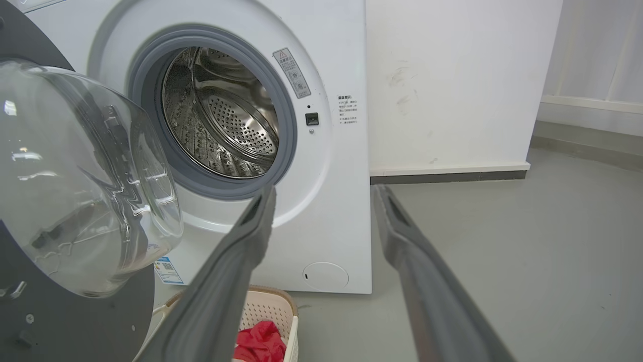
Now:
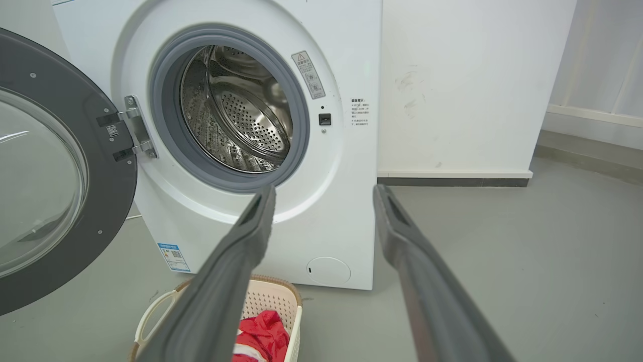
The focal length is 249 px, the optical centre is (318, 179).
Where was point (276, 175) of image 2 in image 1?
[266, 179]
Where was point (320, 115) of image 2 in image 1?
[307, 115]
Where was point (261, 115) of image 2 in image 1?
[250, 119]
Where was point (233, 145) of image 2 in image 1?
[223, 150]
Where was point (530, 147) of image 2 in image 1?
[525, 139]
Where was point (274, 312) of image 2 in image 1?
[270, 323]
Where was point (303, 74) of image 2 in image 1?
[286, 72]
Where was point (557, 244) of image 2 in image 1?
[558, 236]
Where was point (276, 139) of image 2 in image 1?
[267, 142]
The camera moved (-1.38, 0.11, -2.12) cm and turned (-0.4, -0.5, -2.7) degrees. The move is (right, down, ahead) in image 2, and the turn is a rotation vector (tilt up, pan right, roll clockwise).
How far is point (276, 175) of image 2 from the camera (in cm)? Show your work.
In image 1: (266, 179)
Lens distortion: small
Corrected for the turn = (266, 179) rotated by (0.4, 0.5, 2.7) degrees = (268, 175)
Disparity in x = 268 − 276 = -8 px, too small to triangulate
Depth ≈ 54.1 cm
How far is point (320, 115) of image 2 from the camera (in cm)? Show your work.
In image 1: (307, 115)
Lens distortion: small
Corrected for the turn = (307, 115) rotated by (0.4, 0.5, 2.7) degrees = (312, 113)
Disparity in x = 312 − 320 = -8 px, too small to triangulate
Depth ≈ 46.3 cm
